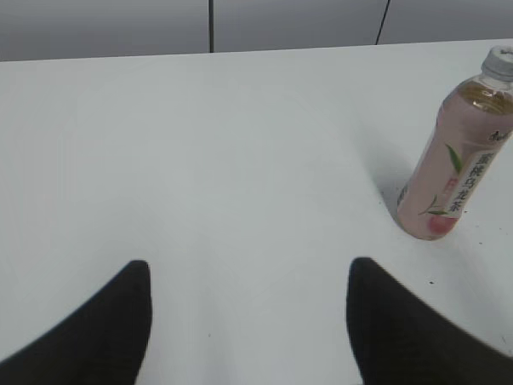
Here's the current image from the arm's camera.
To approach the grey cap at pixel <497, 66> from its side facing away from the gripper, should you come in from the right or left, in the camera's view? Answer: right
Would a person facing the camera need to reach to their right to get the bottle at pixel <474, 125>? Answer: no
